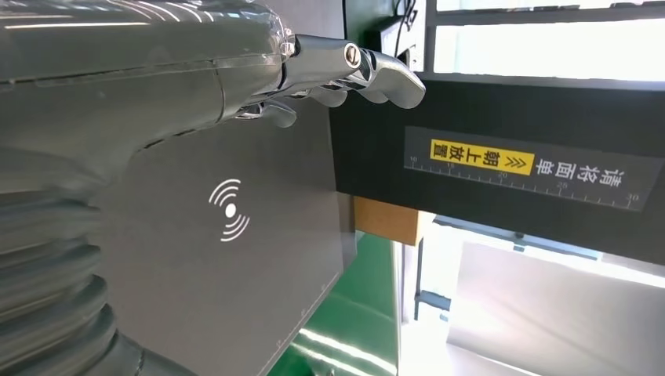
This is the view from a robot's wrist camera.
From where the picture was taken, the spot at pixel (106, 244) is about 0.178 m away.
